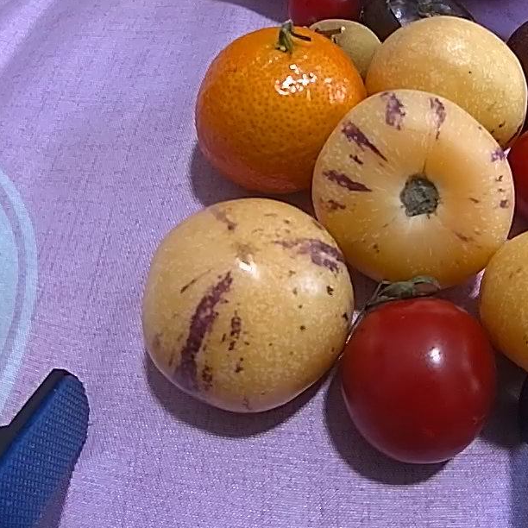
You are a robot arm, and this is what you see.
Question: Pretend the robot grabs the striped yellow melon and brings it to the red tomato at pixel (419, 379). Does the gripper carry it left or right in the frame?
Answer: Right

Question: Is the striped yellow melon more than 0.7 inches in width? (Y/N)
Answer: Y

